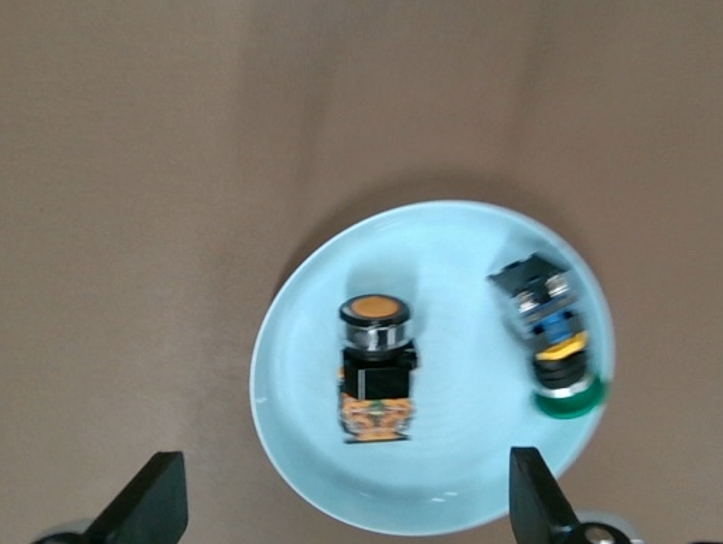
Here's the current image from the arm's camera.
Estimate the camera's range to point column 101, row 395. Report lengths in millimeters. 282 mm
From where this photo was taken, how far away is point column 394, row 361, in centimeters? 26.0 cm
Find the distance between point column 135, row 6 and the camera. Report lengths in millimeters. 229 mm
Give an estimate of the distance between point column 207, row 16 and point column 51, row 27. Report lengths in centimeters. 6.4 cm
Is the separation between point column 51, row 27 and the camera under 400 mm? Yes
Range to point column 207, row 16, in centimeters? 23.3 cm
